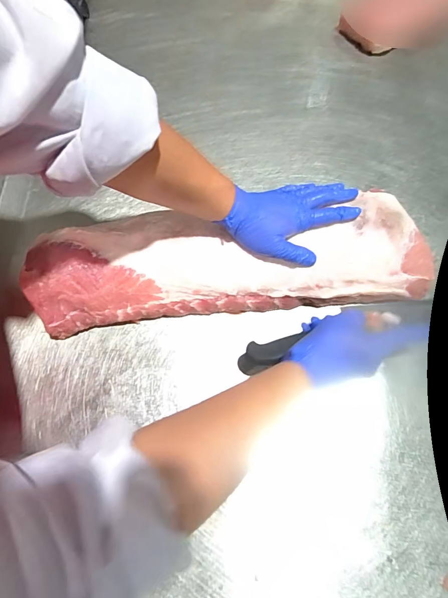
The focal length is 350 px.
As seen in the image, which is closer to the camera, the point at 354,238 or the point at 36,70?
the point at 36,70

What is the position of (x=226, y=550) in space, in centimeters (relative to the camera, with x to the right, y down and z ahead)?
(0.2, 27.3, 37.8)

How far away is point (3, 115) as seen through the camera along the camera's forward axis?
0.235 m

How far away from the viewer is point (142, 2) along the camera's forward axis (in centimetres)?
73.8

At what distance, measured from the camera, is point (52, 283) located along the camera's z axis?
41.3cm

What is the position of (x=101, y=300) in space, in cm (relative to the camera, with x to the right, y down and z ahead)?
(-15.2, 0.2, 43.1)

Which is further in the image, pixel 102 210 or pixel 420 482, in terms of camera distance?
pixel 102 210

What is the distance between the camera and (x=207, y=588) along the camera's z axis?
1.200 feet

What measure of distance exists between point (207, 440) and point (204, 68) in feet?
2.179

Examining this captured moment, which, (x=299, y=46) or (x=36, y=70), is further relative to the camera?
(x=299, y=46)

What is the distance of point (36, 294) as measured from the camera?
16.21 inches

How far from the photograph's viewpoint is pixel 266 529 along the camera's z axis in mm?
384

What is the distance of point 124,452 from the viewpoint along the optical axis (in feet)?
0.833

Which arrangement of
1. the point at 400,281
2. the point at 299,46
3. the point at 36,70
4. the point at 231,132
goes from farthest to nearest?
the point at 299,46, the point at 231,132, the point at 400,281, the point at 36,70

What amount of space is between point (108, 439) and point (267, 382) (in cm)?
14.9

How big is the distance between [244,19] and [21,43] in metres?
0.666

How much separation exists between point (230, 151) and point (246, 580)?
590 millimetres

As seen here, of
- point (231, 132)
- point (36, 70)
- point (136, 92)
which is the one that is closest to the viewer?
point (36, 70)

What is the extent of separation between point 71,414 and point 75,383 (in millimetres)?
38

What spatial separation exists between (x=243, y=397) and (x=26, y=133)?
0.281 meters

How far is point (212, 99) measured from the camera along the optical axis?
0.633 meters

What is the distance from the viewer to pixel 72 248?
0.425 meters

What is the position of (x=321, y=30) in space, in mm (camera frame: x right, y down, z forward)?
(200, -551, 712)
